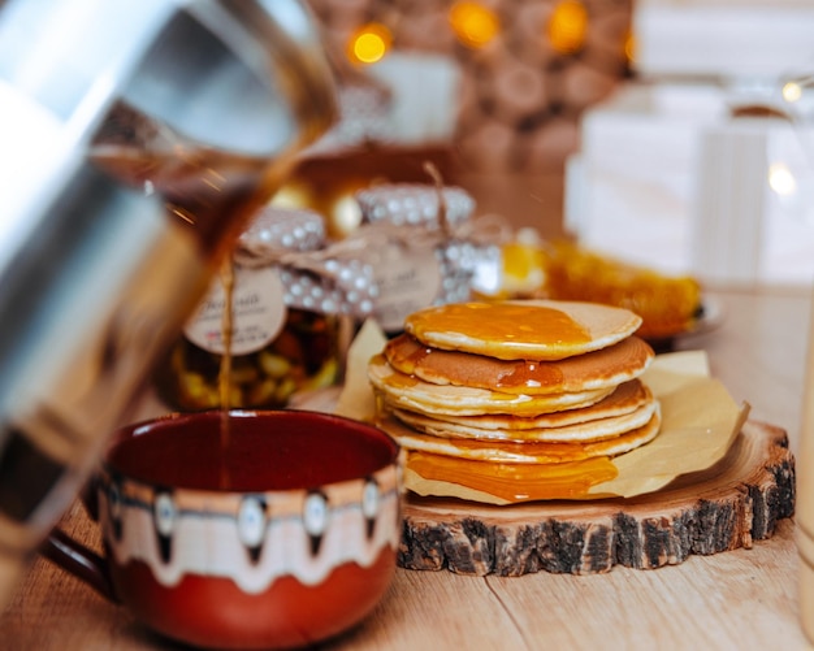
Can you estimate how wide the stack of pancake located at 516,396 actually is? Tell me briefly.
That'd be about 4.1 inches.
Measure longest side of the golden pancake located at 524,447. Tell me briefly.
That's around 3.8 inches.
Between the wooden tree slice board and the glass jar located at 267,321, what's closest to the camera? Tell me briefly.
It looks like the wooden tree slice board is nearer.
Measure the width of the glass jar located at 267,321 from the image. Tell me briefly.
I'd say 2.9 inches.
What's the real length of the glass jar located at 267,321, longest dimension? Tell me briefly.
Roughly 4.2 inches at its longest.
